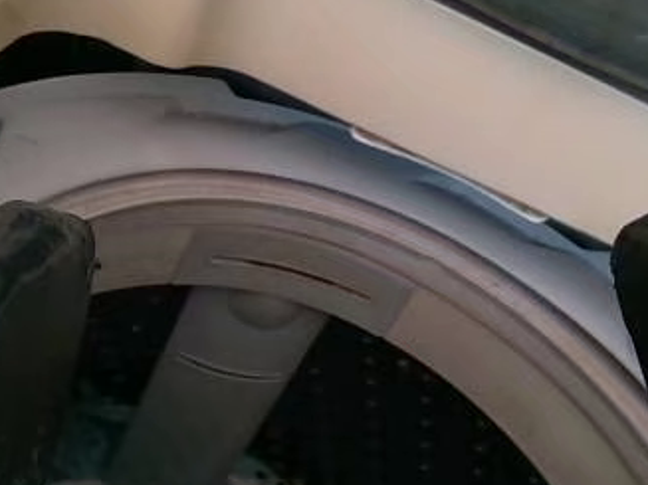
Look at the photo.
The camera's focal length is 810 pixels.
**Question:** Less than 22 centimetres from the camera: is that where point <377, 38> is? Return a boolean.
**Answer:** False

**Question:** Distance of point <603, 418> from the lens? Write numbers in words.
**Answer:** Thirty-nine centimetres.

**Question:** Work out how far point <377, 38> is from point <581, 194>. Write numbers in words.
**Answer:** Ten centimetres.

**Question:** Say which is more distant from the camera: point <189, 244> or point <607, 149>.
**Answer:** Point <189, 244>.

**Question:** which is nearer, point <577, 250> or point <48, 202>
**Answer:** Point <48, 202>.

**Question:** distance point <189, 244> and point <603, 418>
Write numbers in words.
**Answer:** Twenty-one centimetres.

**Question:** How far is point <581, 194> from me, looking through this camera? Write numbers in words.
**Answer:** Thirty-one centimetres.

**Question:** What is the direct line distance between point <607, 149> and point <48, 202>? Write numbers in words.
**Answer:** Twenty-two centimetres.

